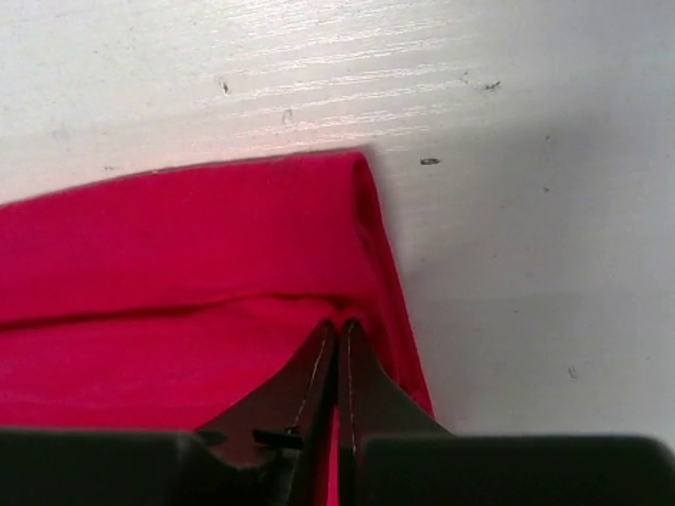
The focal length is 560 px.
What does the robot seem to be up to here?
It seems to be gripping or folding a piece of fabric.
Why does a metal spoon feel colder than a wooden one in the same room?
Metal conducts heat away from your hand faster than wood does.
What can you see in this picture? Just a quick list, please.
Red cloth, pale scuffed surface, dark gripper jaws
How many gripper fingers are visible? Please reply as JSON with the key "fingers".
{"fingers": 2}
In three-dimensional space, how far apart are the spot at column 513, row 367 and the red cloth near column 121, row 294? Round it.
12cm
